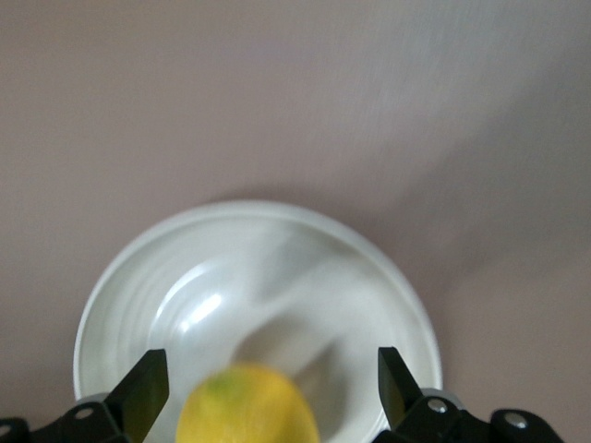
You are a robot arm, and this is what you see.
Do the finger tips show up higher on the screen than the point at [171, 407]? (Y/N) Y
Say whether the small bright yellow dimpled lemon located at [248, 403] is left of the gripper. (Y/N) Y
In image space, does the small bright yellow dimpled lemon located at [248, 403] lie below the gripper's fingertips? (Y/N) Y
